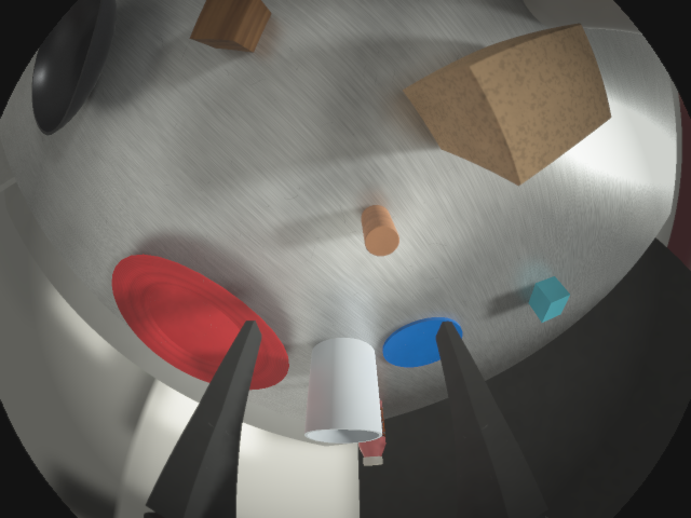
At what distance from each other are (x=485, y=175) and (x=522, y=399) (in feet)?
1.616

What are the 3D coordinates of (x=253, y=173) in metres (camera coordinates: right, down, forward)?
(-0.062, -0.058, 0.141)

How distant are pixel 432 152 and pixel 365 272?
10.5cm

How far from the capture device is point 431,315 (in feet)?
0.723

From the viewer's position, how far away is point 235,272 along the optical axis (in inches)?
7.39

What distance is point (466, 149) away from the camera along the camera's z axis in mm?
91

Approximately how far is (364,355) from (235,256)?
158mm

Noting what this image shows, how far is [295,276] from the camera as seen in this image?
0.624 feet

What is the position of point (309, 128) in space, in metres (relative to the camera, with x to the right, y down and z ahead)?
(-0.022, -0.080, 0.126)

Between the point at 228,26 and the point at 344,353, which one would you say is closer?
the point at 228,26

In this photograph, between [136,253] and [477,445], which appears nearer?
[477,445]

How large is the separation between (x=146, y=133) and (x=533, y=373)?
70.6cm

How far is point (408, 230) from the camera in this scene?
0.166 meters

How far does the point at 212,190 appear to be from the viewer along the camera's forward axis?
0.145m

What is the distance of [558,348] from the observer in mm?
332

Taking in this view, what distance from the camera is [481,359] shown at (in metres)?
0.286

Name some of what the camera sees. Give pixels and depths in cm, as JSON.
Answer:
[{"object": "mug", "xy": [342, 393], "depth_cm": 18.4}, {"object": "coaster", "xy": [416, 343], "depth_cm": 24.1}, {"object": "plate", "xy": [190, 318], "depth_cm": 22.2}, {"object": "cylinder", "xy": [379, 231], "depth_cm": 13.0}, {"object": "box", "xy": [514, 104], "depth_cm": 4.8}, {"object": "cube", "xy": [549, 299], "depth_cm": 17.7}]

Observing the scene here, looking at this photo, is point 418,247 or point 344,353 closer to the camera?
point 418,247
